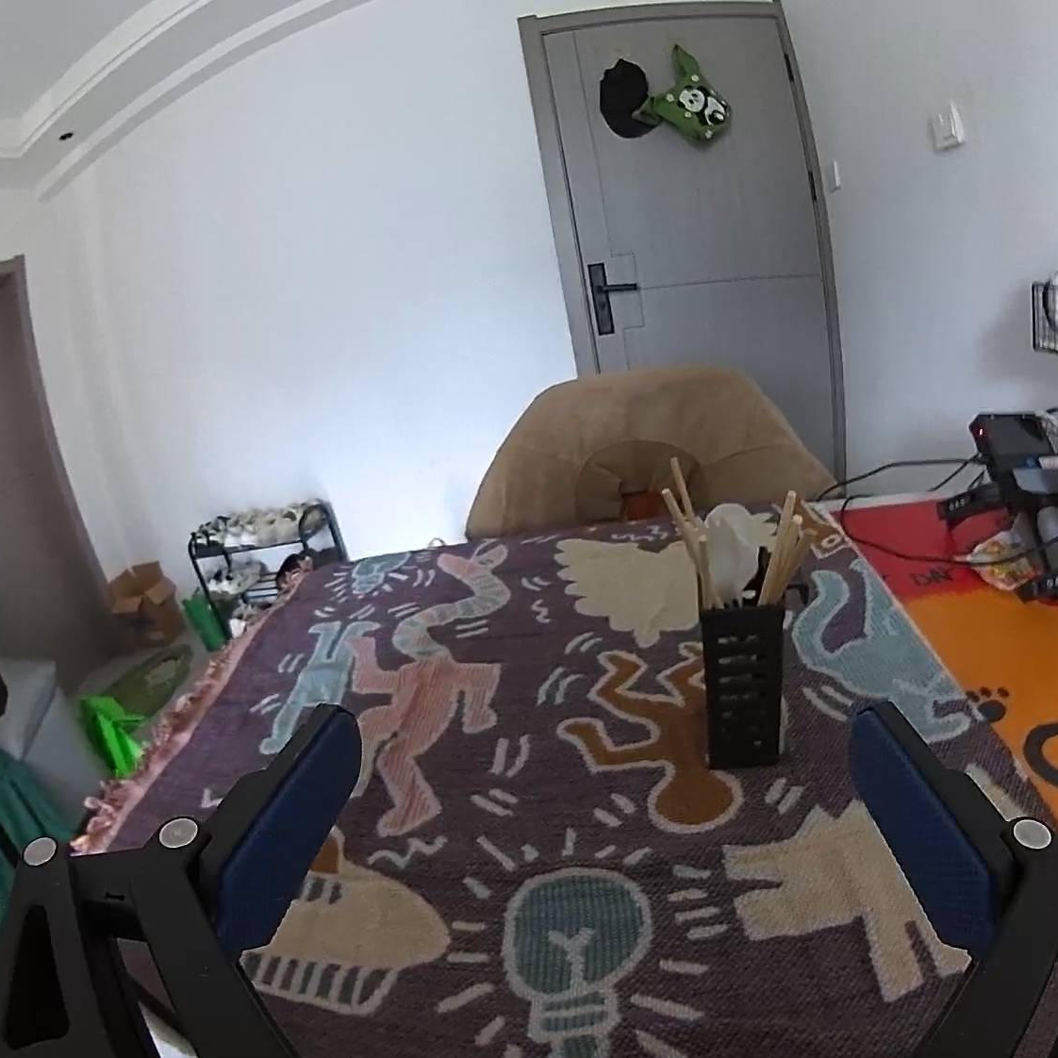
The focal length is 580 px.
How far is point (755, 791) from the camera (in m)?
0.327
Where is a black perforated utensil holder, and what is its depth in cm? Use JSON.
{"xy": [743, 641], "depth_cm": 30.8}
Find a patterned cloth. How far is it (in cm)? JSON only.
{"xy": [544, 914], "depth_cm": 26.8}
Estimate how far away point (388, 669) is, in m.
0.511
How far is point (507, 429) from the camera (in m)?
1.932
